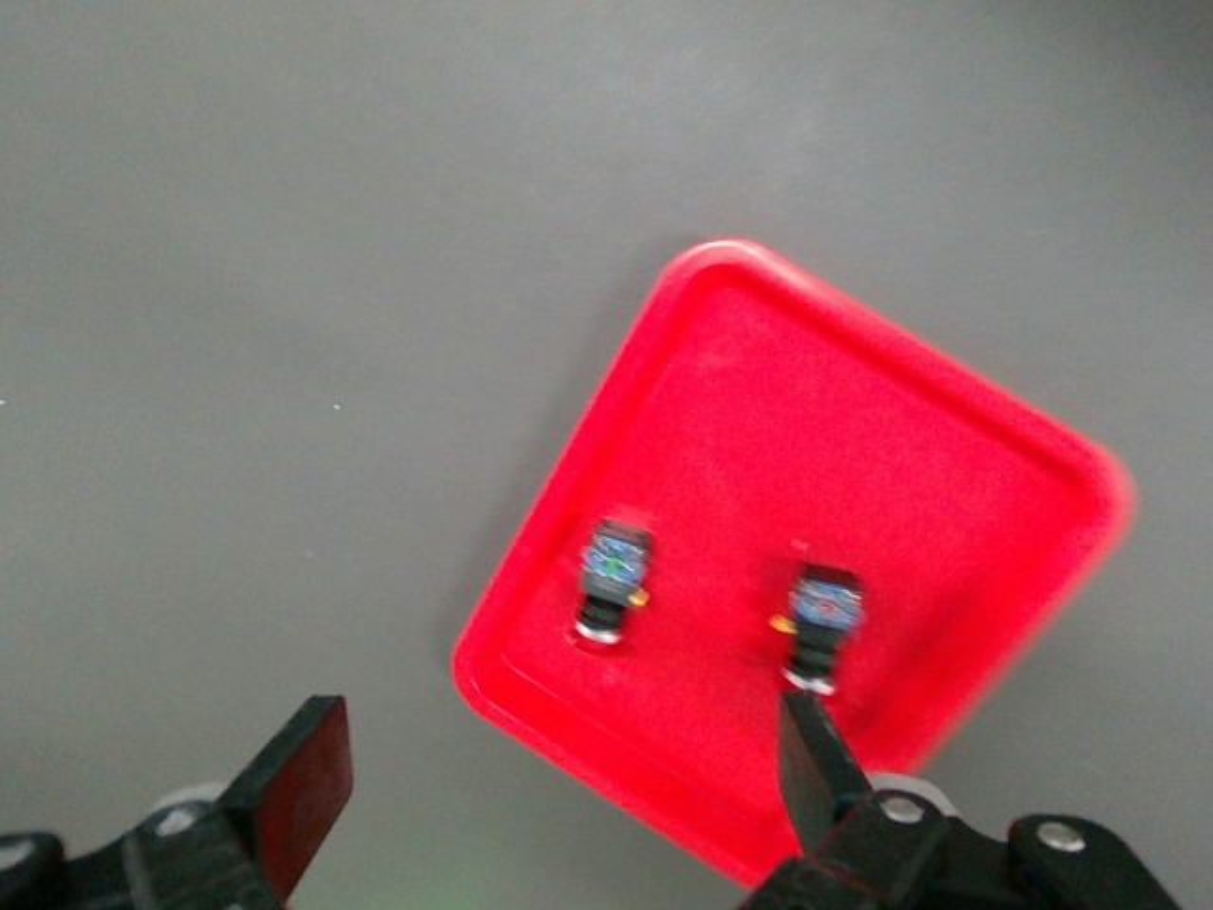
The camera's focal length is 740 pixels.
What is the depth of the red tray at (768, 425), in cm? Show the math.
True size ≈ 33.3 cm
Edges: (644, 820), (927, 345)
Size in pixels = sqrt((927 - 644)^2 + (820 - 345)^2) = 553 px
Depth = focal length * true size / size in pixels = 740 * 33.3 / 553 = 44.6 cm
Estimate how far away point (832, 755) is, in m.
0.121
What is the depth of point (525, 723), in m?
0.470
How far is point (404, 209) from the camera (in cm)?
43.3
